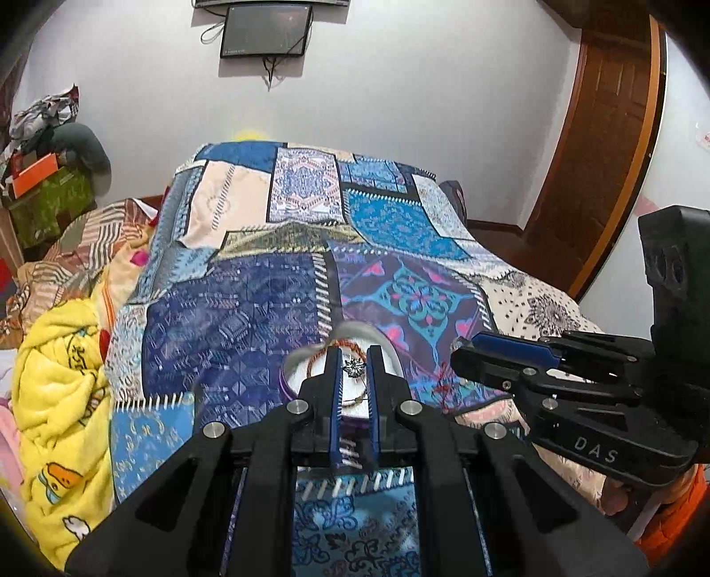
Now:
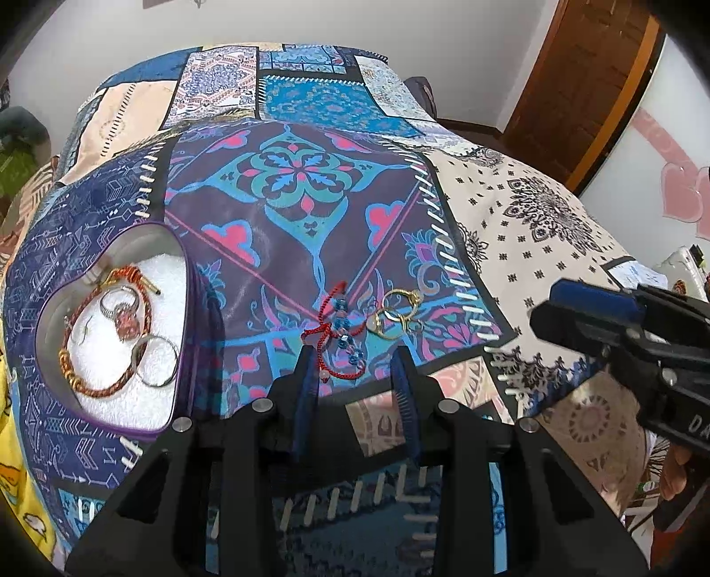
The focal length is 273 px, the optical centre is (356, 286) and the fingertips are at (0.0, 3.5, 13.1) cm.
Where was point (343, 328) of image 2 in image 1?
[450, 383]
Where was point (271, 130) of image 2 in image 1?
[393, 263]
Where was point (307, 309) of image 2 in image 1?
[431, 374]
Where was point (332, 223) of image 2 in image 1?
[440, 330]
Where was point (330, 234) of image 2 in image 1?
[440, 336]
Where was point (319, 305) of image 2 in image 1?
[437, 372]
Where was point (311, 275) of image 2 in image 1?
[432, 357]
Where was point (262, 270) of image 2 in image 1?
[410, 353]
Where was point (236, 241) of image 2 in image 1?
[395, 336]
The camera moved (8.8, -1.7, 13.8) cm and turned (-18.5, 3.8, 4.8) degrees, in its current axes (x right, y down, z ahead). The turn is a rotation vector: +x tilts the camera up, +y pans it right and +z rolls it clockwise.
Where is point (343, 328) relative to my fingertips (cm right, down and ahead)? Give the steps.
Same point in image 1: (450, 383)
Lens distortion: too large to triangulate
Depth: about 13.8 cm
Right of the camera = (x - centre x) * depth / focal length = (343 - 356) * 13.8 / 273 = -0.7 cm
Down from the camera = (y - centre y) * depth / focal length = (328 - 286) * 13.8 / 273 = 2.1 cm
Offset = (right, down, depth) - fingertips = (-0.7, 2.1, 13.8) - (0.0, 3.5, 13.1) = (-0.7, -1.4, 0.7) cm
Between the fingers? maybe
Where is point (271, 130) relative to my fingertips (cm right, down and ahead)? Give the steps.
Same point in image 1: (393, 263)
Lens distortion: too large to triangulate
Depth: about 18.7 cm
Right of the camera: about -6.8 cm
Down from the camera: about -12.5 cm
Offset = (right, down, depth) - fingertips = (-6.8, -12.5, 18.7) - (0.0, 3.5, 13.1) = (-6.8, -16.0, 5.6) cm
Between the fingers? no
